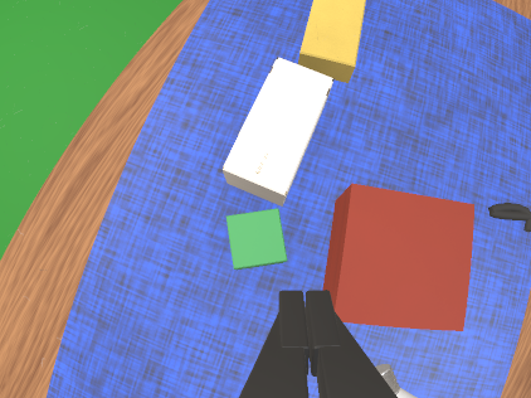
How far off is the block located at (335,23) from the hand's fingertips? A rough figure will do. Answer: around 15 centimetres
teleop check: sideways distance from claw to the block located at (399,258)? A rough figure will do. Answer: 4 centimetres right
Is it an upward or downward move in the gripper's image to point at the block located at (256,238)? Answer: up
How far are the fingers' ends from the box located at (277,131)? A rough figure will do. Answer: around 8 centimetres
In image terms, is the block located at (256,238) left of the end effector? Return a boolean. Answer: true
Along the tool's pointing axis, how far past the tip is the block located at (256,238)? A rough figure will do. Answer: around 4 centimetres
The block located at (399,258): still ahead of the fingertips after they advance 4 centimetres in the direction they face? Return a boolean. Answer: false
